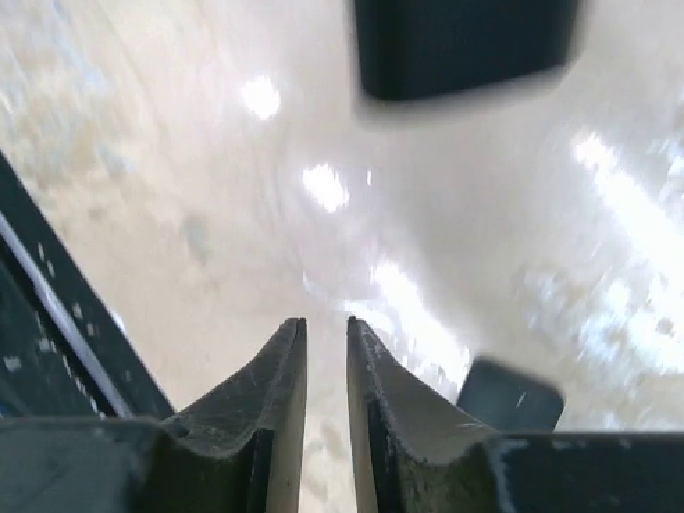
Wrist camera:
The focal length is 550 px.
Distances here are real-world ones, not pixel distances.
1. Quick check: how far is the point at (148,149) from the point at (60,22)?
Measured in 3D, the distance from the point at (148,149) to the point at (60,22) is 0.082 metres.
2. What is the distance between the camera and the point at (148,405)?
In this image, the depth of the point at (148,405) is roughly 0.290 metres.
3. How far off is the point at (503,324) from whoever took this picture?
The distance between the lens and the point at (503,324) is 0.228 metres.
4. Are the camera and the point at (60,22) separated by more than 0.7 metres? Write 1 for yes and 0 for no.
0
